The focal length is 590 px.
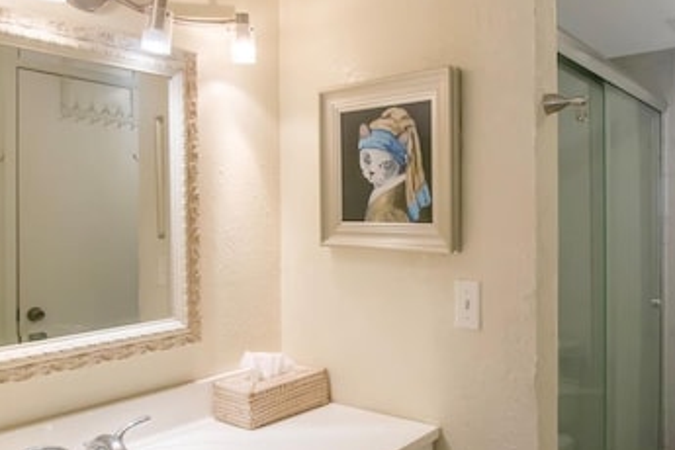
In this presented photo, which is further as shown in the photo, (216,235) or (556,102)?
(216,235)

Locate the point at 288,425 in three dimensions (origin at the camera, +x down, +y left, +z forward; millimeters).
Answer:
(531, 123, 1573)

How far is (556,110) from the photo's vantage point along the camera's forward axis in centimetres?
135

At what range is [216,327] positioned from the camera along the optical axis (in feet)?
5.67

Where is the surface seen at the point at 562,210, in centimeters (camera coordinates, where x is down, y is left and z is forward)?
(-4, -70, 177)

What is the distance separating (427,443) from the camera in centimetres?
147

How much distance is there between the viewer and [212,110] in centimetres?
171

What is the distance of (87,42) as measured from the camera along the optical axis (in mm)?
1470

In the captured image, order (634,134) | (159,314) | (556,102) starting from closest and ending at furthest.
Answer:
(556,102) → (159,314) → (634,134)

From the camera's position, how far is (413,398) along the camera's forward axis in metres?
1.56

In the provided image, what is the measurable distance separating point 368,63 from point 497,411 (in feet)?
3.19

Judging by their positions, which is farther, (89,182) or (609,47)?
(609,47)

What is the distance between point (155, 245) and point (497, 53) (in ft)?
3.27

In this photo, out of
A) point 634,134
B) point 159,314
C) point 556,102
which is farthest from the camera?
point 634,134

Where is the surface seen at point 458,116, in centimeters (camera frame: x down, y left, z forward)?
(-26, -30, 143)

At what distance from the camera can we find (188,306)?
65.1 inches

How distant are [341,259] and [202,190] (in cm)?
43

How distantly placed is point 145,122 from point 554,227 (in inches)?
42.2

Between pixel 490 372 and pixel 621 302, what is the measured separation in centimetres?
108

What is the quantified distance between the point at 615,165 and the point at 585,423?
0.95 meters

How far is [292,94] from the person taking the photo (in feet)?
6.03

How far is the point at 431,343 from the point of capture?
152 cm
